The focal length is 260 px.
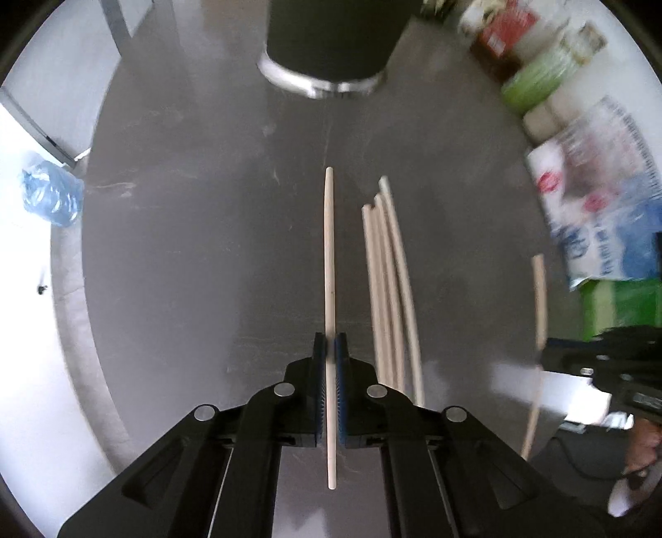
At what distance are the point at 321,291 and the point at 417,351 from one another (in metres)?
0.072

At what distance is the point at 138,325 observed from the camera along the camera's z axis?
0.121 m

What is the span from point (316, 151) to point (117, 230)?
5.76 inches

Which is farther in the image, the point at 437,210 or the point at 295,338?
the point at 437,210

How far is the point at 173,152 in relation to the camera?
13.6cm

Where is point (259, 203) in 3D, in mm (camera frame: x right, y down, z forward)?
(-44, -44, 145)

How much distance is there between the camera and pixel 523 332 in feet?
0.589

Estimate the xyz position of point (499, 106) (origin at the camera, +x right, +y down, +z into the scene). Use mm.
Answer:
(213, -218, 219)

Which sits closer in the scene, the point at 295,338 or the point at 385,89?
the point at 295,338

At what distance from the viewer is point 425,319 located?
15.9cm

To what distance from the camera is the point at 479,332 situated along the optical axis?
16.8 cm

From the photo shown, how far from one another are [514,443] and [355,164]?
30.1 centimetres

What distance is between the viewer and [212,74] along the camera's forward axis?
148 mm

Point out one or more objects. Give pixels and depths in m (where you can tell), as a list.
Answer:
- round desk (174,232): 0.132 m
- black holder (331,50)
- single wooden chopstick (329,290): 0.145 m

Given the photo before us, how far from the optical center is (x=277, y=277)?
14.3cm

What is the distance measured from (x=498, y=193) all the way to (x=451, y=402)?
0.606ft

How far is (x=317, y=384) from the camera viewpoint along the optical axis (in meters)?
0.087
